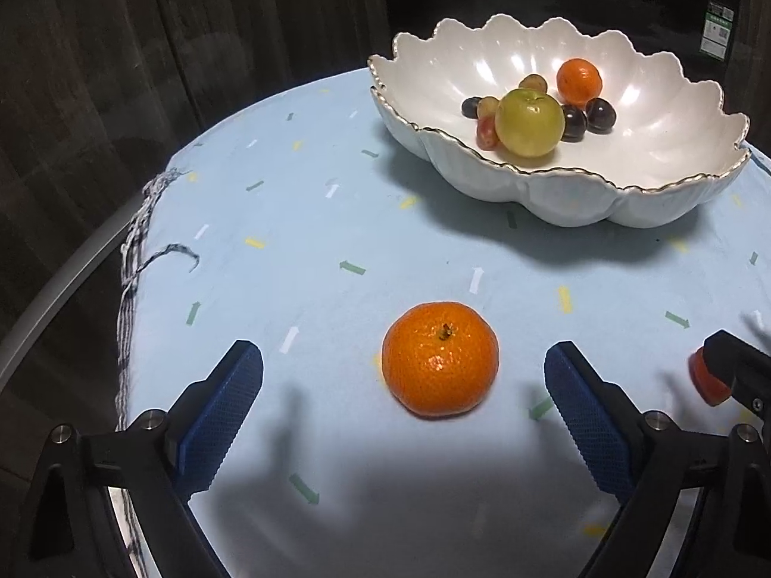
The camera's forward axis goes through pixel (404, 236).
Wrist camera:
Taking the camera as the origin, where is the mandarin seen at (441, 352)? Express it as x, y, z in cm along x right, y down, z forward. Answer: 1.5, 3.7, 12.3
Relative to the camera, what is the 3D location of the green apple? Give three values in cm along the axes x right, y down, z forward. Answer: 8.3, -7.6, 20.9
